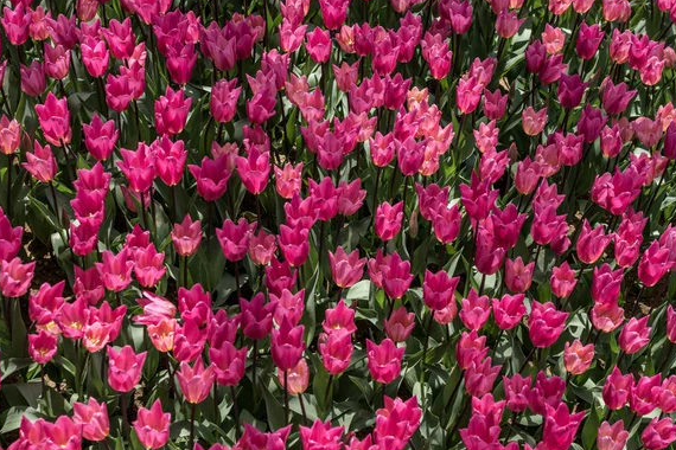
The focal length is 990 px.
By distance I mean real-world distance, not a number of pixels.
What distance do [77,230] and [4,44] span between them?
1717 millimetres

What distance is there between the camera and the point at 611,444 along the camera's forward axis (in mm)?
2591

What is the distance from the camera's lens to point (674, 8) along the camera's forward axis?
14.3 feet

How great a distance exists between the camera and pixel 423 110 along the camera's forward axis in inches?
144

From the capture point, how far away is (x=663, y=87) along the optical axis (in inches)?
176

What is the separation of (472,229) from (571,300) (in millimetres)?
427

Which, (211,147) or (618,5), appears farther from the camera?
(618,5)

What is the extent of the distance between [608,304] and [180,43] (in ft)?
5.90

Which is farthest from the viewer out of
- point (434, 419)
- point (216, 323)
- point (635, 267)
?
point (635, 267)

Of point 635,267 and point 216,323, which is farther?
point 635,267

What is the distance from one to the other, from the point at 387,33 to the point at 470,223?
3.39ft

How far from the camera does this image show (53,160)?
3199 millimetres

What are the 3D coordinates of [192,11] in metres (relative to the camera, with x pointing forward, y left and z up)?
(4.29, 0.63, 0.93)

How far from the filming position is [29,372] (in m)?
3.06

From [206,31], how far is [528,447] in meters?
2.17

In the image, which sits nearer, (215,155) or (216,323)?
(216,323)

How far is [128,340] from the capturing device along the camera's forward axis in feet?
10.1

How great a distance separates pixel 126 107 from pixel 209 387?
133 centimetres

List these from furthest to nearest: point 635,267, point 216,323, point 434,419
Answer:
point 635,267 → point 434,419 → point 216,323

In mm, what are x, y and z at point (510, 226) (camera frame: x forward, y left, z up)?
(2985, -521, -5)

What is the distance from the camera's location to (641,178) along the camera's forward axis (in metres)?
3.27

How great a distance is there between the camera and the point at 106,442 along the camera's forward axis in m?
2.61

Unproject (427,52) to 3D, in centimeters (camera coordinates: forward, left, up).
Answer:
(393, -36, 69)
